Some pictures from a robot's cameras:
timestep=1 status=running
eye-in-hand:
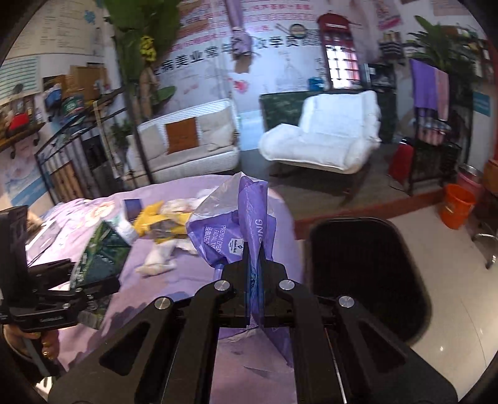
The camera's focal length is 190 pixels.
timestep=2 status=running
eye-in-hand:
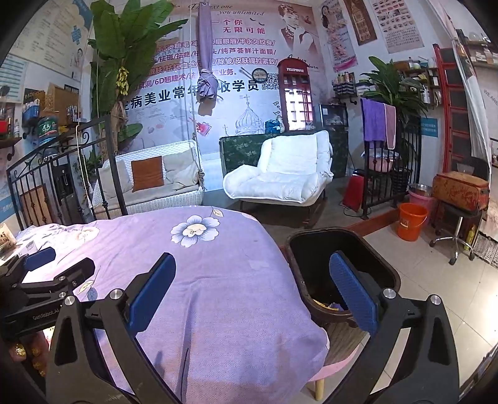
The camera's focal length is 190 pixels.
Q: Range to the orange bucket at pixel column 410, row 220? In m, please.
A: The range from the camera to the orange bucket at pixel column 410, row 220 is 1.15 meters.
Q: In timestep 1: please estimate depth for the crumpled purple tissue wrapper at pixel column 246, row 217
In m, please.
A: The distance from the camera to the crumpled purple tissue wrapper at pixel column 246, row 217 is 0.12 meters.
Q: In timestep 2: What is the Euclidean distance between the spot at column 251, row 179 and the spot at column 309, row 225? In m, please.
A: The direct distance between the spot at column 251, row 179 and the spot at column 309, row 225 works out to 0.60 meters.
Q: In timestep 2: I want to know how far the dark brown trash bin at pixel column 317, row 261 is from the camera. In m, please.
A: The z-distance from the camera to the dark brown trash bin at pixel column 317, row 261 is 0.53 meters.
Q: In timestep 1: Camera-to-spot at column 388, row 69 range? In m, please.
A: In camera coordinates, the spot at column 388, row 69 has a depth of 1.69 meters.
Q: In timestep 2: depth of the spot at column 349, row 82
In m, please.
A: The camera depth at the spot at column 349, row 82 is 2.18 meters.
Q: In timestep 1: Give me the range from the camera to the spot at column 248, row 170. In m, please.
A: The camera depth at the spot at column 248, row 170 is 1.92 meters.
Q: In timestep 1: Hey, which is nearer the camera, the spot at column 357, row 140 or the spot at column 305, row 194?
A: Measured from the camera, the closer of the spot at column 357, row 140 and the spot at column 305, row 194 is the spot at column 357, row 140.
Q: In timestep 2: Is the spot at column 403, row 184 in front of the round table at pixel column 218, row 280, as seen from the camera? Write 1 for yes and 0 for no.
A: 0
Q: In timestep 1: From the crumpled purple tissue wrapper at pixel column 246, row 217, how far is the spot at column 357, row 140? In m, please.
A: The crumpled purple tissue wrapper at pixel column 246, row 217 and the spot at column 357, row 140 are 1.12 meters apart.
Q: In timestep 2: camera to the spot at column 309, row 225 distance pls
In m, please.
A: The spot at column 309, row 225 sits 1.46 meters from the camera.
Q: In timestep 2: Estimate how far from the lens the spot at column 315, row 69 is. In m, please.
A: The spot at column 315, row 69 sits 2.61 meters from the camera.
